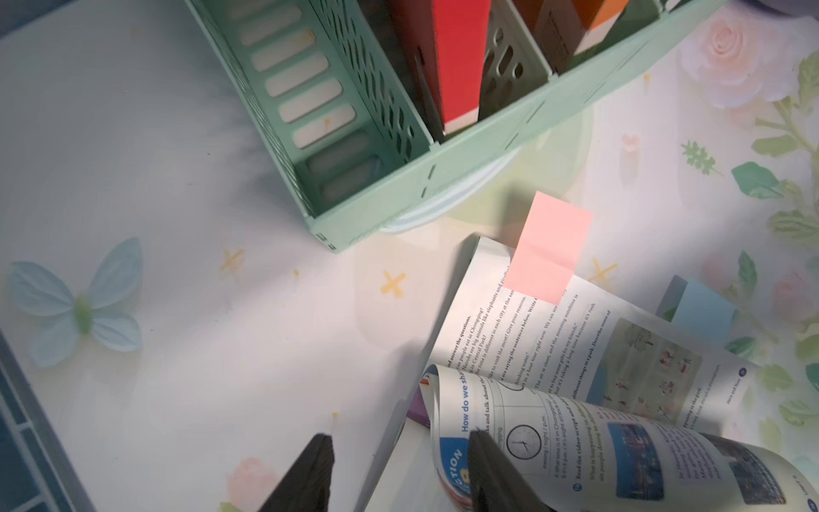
in the picture, is the book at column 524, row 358 down or up relative to the pink sticky note?
1: up
2: down
=> 2
The pink sticky note narrower than 0.024 metres?
1: Yes
2: No
=> 2
